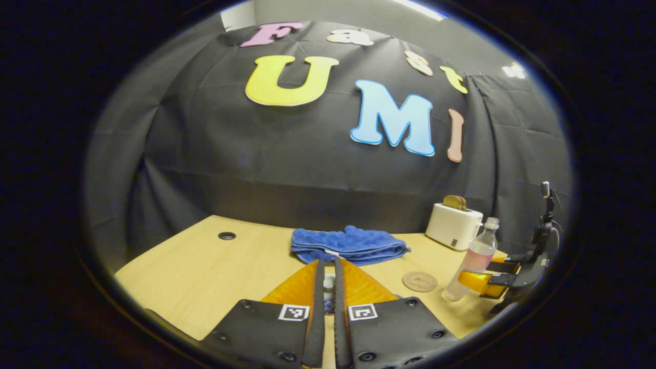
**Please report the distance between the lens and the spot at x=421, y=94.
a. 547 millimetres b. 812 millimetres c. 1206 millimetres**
a

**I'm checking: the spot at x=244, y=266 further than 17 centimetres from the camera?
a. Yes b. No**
a

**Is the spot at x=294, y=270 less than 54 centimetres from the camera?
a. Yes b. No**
a

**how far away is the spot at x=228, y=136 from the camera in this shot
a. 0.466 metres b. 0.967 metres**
a

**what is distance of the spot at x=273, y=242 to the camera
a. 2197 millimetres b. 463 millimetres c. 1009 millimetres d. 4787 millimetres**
b

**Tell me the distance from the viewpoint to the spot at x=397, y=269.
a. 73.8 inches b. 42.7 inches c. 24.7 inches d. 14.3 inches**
d

